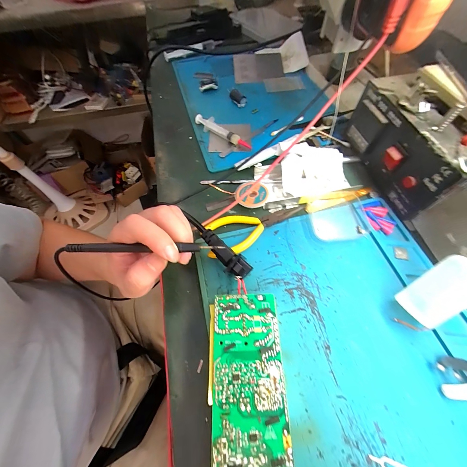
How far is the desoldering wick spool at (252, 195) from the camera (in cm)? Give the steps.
Opposite edges: (234, 194), (268, 194)
Physical span ≈ 4.5 cm
Span in pixels = 268 - 234 = 34 px
Focal length ≈ 210 px
Distance = focal length × physical span / span in pixels = 210 × 4.5 / 34 = 27.8 cm
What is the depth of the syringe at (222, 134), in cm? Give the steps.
Opposite edges: (195, 117), (251, 149)
Physical span ≈ 10.2 cm
Span in pixels = √((251 - 195)² + (149 - 117)²) = 64 px
Distance = focal length × physical span / span in pixels = 210 × 10.2 / 64 = 33.5 cm
